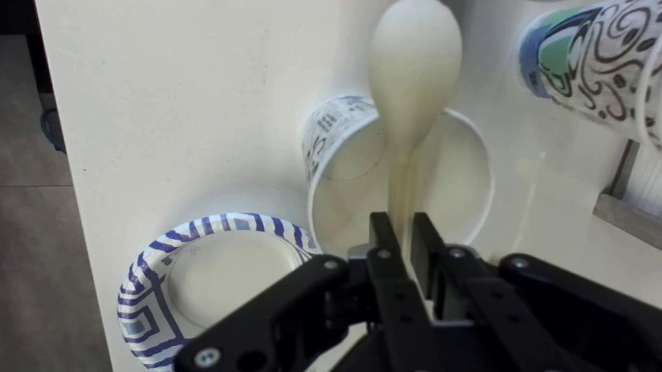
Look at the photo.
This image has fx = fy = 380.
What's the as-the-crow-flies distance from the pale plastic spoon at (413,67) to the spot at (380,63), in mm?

13 millimetres

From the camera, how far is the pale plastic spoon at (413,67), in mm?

140 millimetres

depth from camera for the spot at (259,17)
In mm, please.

231 millimetres

